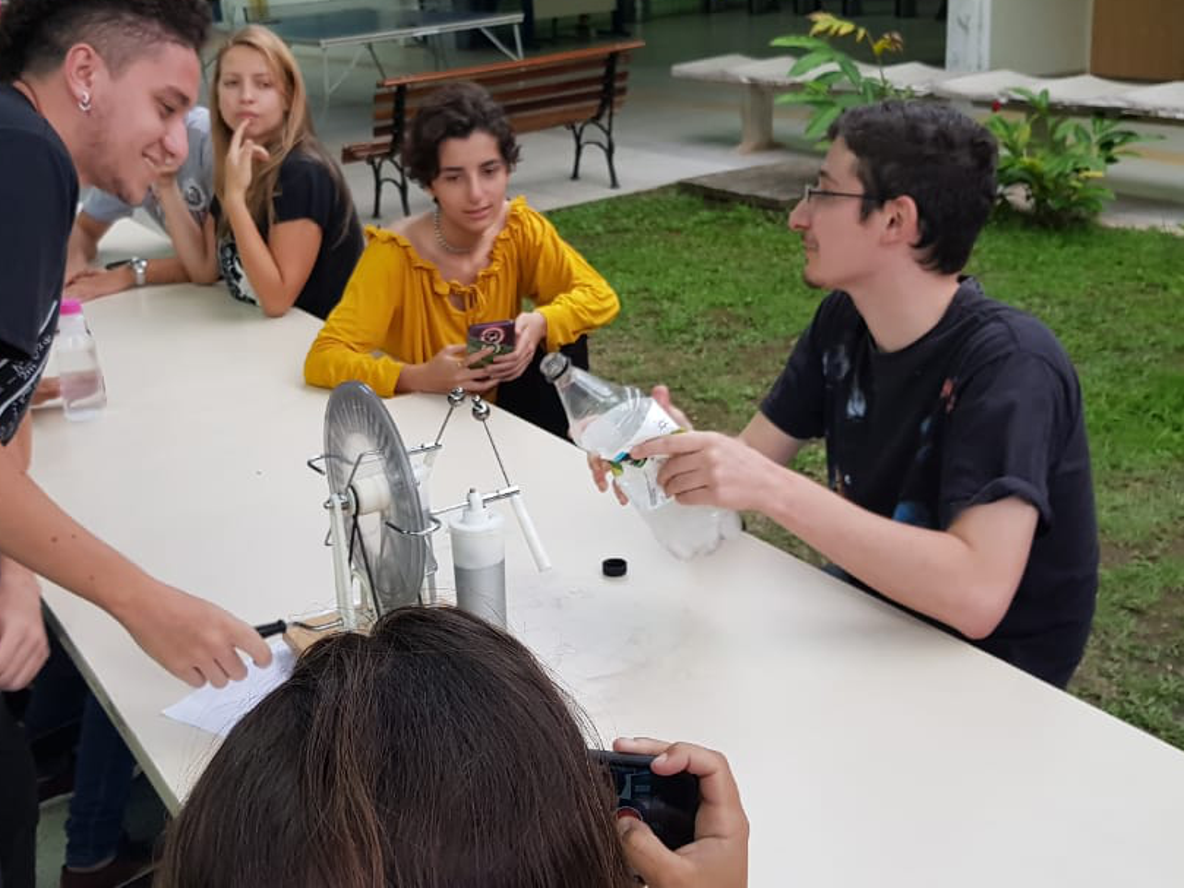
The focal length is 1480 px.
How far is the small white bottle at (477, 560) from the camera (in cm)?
175.4
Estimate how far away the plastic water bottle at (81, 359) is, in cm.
285.0
